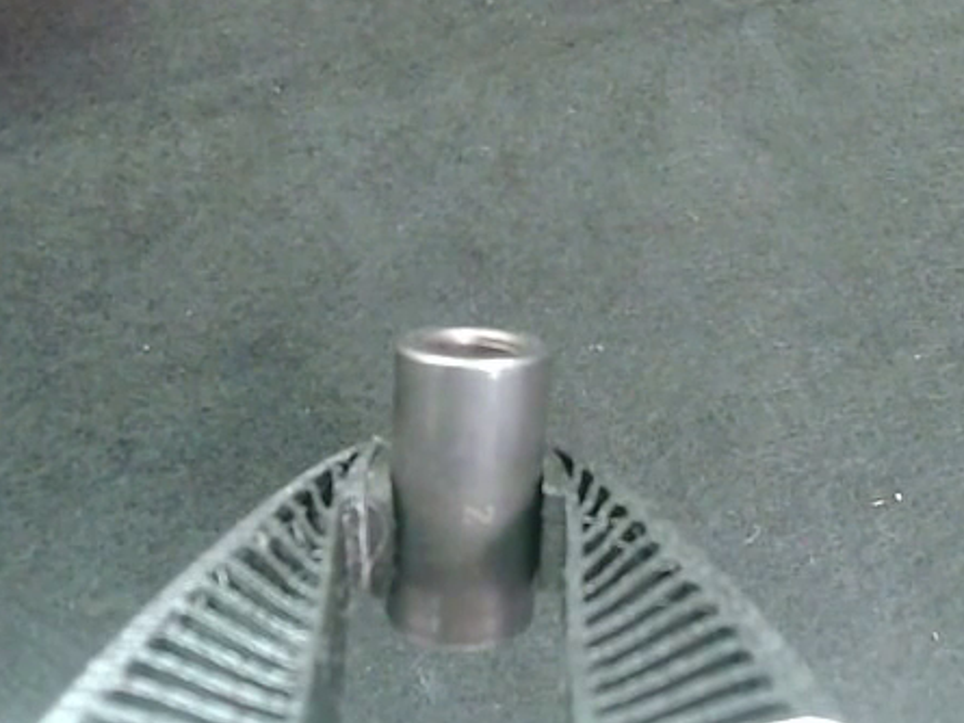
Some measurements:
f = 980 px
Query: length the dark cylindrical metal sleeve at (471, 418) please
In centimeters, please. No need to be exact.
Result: 4
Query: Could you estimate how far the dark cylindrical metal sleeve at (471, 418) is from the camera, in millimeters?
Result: 116
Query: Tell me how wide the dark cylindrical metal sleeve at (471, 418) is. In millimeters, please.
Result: 18
